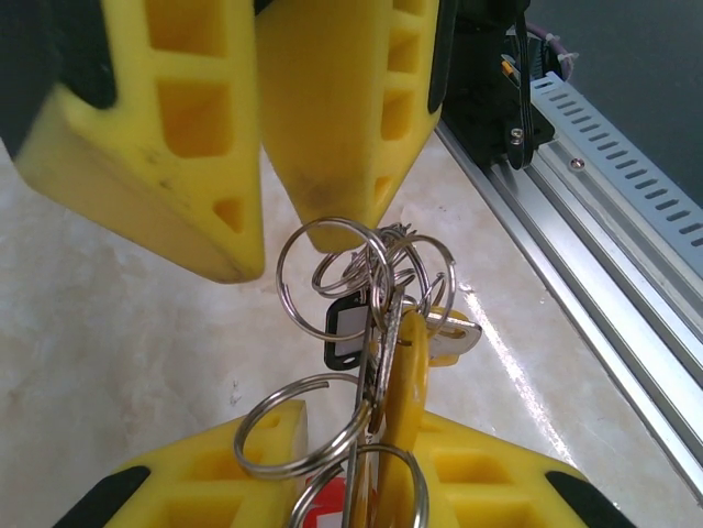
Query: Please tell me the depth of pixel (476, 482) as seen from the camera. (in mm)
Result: 63 mm
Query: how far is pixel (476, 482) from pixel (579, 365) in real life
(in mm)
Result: 232 mm
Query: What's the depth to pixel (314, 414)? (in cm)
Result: 26 cm
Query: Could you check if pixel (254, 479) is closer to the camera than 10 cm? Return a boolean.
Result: true
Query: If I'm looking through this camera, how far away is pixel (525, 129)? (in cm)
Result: 33 cm
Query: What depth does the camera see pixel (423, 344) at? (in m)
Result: 0.07 m
